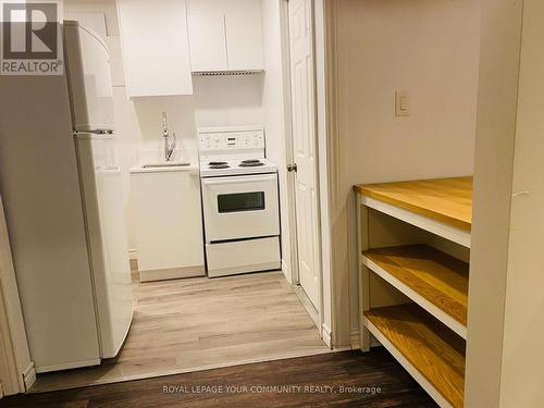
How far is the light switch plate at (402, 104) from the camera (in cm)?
200.8
